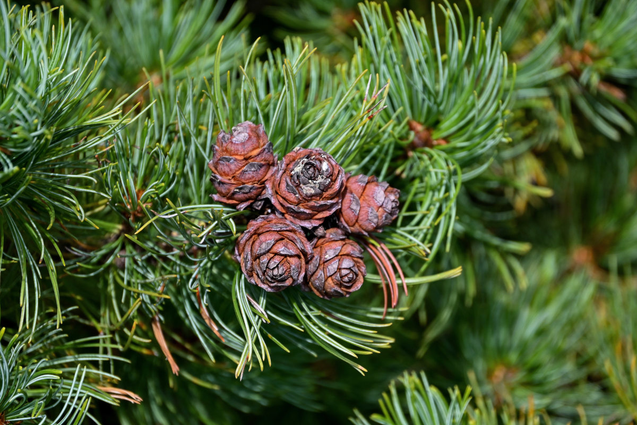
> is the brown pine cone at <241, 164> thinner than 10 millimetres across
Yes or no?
no
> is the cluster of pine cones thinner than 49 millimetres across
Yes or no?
no
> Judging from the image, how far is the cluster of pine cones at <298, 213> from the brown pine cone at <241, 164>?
32 millimetres
